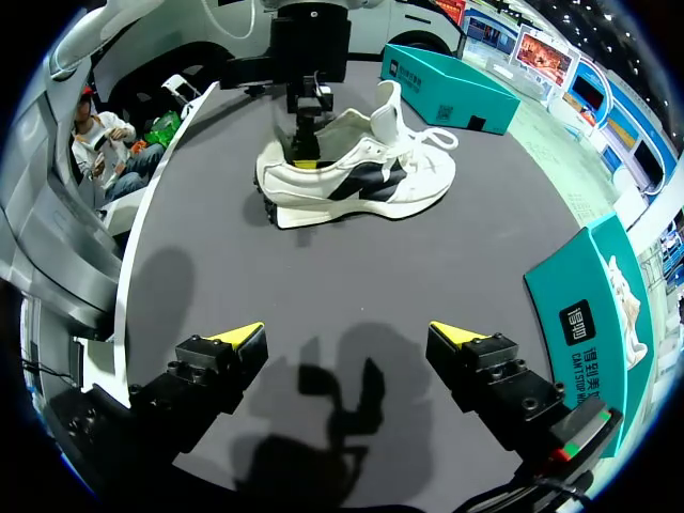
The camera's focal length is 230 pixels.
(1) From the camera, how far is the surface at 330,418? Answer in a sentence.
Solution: From where the picture was taken, the surface at 330,418 is about 0.184 m away.
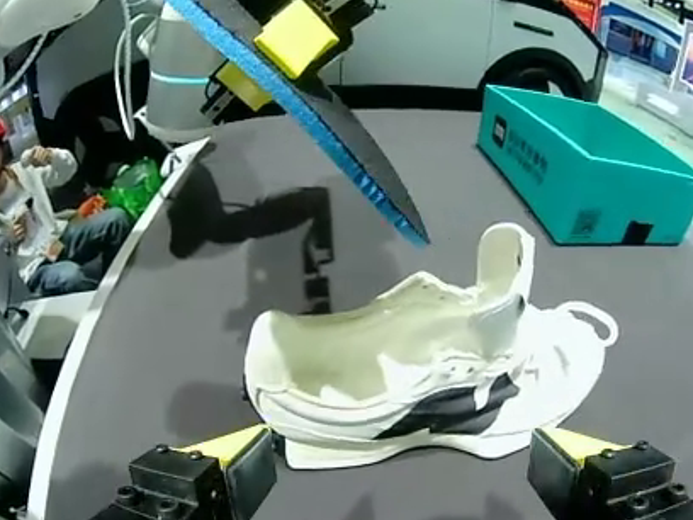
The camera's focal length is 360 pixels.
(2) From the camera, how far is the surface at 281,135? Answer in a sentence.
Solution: From where the picture was taken, the surface at 281,135 is about 0.802 m away.
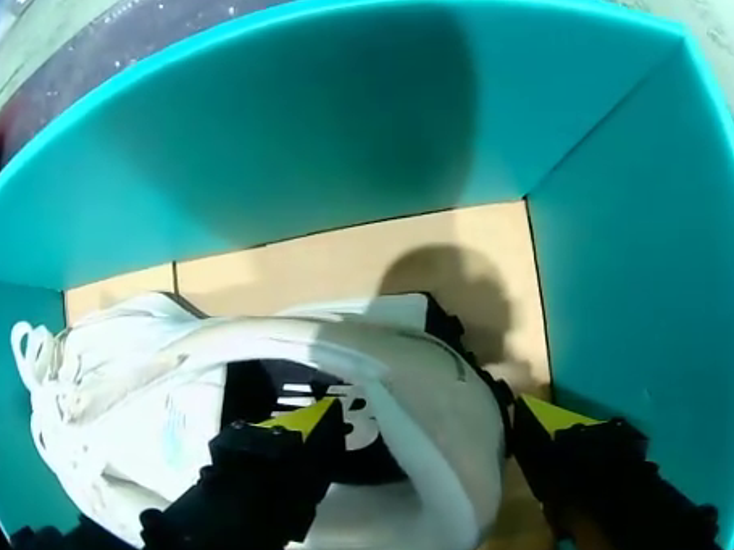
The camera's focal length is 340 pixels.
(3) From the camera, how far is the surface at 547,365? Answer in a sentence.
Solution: From where the picture was taken, the surface at 547,365 is about 0.162 m away.
